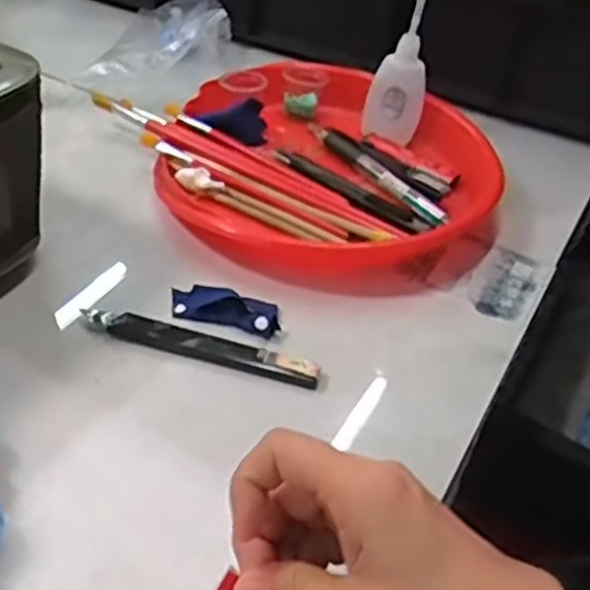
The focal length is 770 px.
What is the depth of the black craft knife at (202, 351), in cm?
43.7
